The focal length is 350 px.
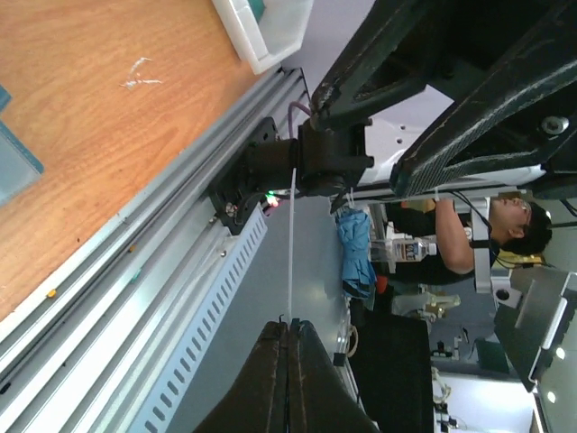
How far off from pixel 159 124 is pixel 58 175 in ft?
0.36

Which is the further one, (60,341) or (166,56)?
(166,56)

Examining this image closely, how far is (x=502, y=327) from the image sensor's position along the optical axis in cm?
76.4

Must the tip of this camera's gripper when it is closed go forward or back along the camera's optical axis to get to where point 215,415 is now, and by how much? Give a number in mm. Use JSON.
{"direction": "back", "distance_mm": 42}

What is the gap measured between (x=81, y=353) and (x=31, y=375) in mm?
31

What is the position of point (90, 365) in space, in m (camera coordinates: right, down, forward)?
(-0.133, 0.104, 0.239)

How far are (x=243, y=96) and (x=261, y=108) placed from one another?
1.96 inches

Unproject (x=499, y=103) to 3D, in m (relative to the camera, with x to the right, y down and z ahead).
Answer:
(0.054, -0.028, 0.088)

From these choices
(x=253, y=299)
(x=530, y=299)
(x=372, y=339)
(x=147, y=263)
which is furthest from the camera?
(x=372, y=339)

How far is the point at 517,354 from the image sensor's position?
0.61 m

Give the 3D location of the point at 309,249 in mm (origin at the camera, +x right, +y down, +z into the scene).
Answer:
(44, 65, 643)

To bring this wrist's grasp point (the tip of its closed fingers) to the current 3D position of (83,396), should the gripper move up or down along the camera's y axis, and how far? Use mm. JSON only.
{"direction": "down", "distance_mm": 87}

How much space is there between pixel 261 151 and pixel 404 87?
29.9 centimetres

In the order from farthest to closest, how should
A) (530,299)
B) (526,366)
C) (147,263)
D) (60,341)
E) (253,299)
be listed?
1. (530,299)
2. (526,366)
3. (253,299)
4. (147,263)
5. (60,341)

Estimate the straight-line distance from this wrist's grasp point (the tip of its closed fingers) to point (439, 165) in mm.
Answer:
62

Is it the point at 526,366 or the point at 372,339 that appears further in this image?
the point at 372,339

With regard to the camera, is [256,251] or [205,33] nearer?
[205,33]

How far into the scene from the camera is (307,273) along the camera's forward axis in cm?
63.1

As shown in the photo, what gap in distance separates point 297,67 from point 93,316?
0.58m

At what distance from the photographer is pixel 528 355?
1.811 ft

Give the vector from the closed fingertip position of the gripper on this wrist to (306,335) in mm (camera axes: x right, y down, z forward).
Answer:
(4, -6, -14)

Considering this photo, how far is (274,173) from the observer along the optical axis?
420 mm

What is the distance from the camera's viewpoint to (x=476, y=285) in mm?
739

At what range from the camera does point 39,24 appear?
0.22 metres

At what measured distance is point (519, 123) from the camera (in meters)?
0.12

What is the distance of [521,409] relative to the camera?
2894 mm

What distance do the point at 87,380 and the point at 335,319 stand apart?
594mm
